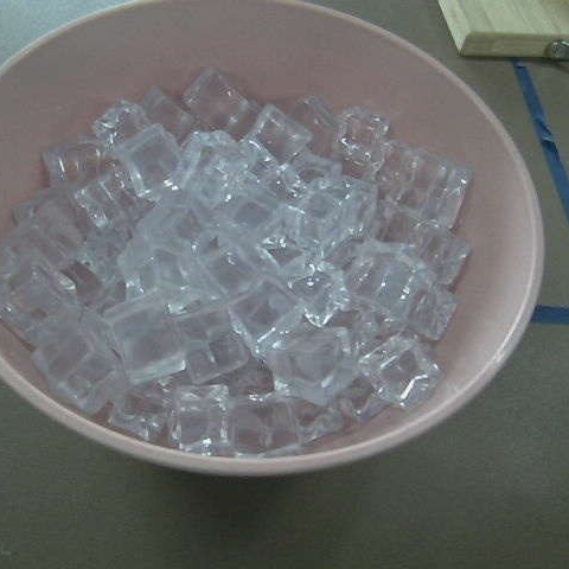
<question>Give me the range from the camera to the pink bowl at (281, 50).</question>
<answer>It's about 250 millimetres away.</answer>
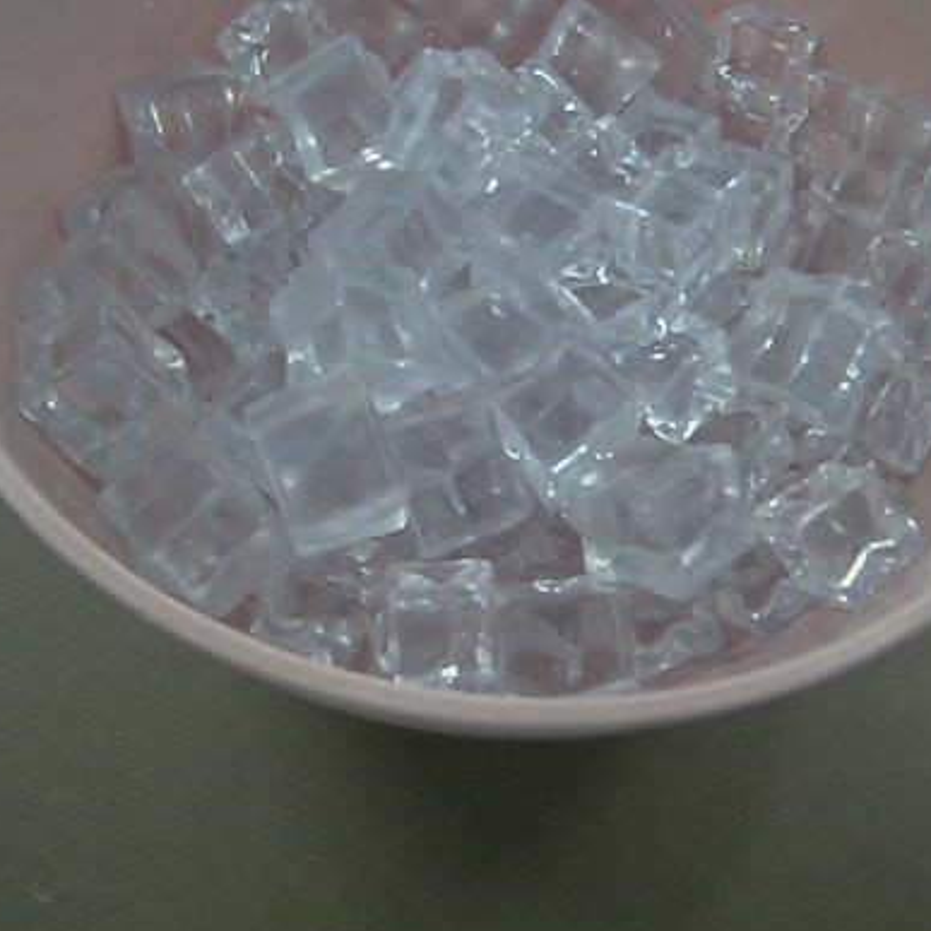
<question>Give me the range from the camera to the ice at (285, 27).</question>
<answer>It's about 241 millimetres away.</answer>
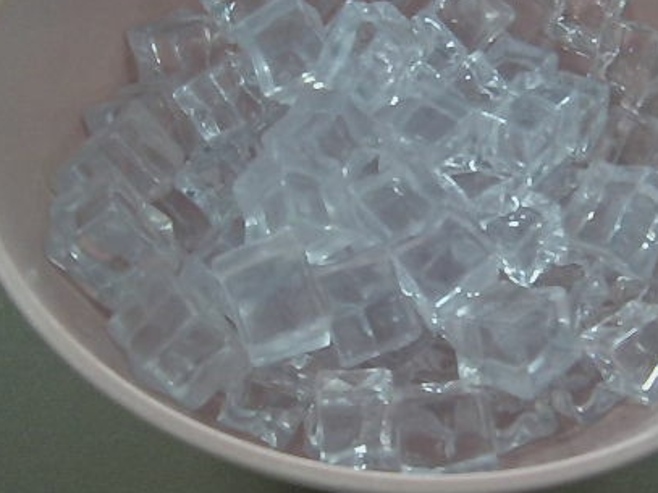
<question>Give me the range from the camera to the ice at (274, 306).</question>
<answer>It's about 184 millimetres away.</answer>
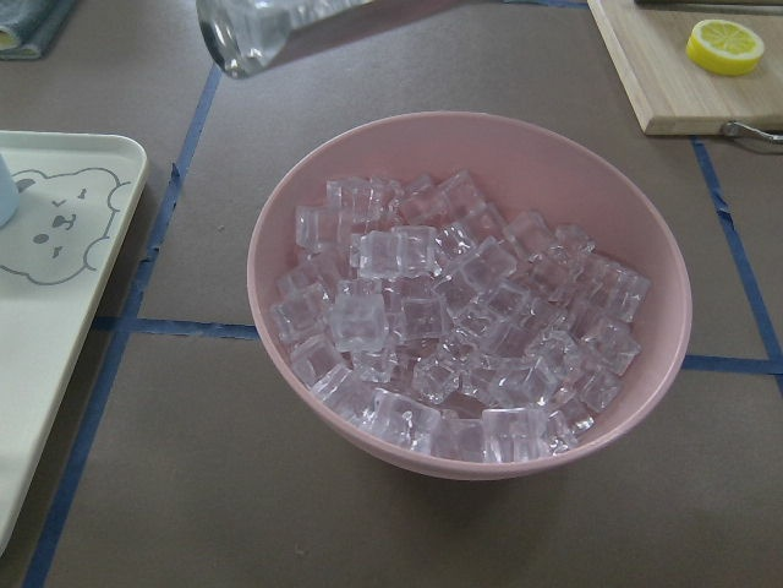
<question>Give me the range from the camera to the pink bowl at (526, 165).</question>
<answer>It's about 323 millimetres away.</answer>
